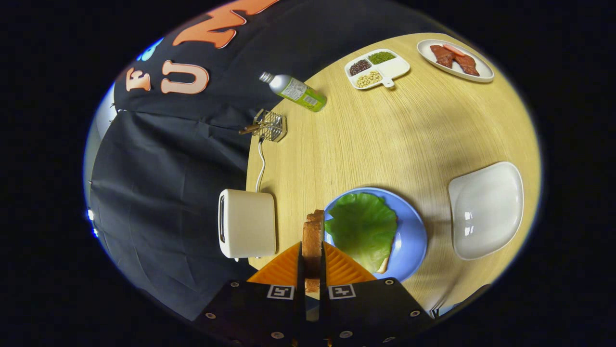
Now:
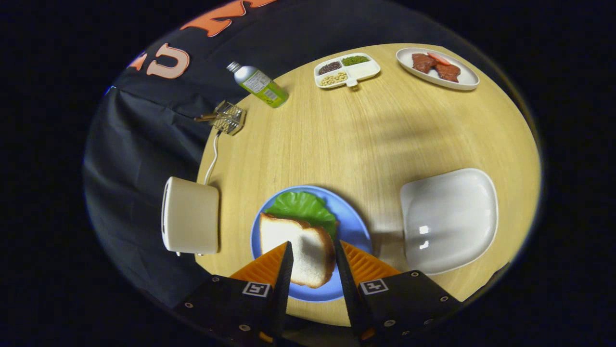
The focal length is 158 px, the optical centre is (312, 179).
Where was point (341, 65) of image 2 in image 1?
[371, 64]
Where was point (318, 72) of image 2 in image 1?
[350, 73]
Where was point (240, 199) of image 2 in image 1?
[297, 203]
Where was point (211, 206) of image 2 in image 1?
[268, 211]
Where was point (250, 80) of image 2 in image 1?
[288, 88]
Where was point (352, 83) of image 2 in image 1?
[389, 83]
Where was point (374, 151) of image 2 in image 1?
[422, 150]
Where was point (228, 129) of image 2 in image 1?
[271, 136]
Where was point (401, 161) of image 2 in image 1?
[446, 158]
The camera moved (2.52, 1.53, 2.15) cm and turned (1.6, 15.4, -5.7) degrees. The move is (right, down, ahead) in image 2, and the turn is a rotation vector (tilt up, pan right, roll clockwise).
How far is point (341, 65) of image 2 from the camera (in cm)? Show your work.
In image 1: (371, 64)
Lens distortion: too large to triangulate
Depth ≈ 29.6 cm
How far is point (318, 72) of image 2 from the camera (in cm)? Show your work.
In image 1: (350, 73)
Lens distortion: too large to triangulate
Depth ≈ 33.4 cm
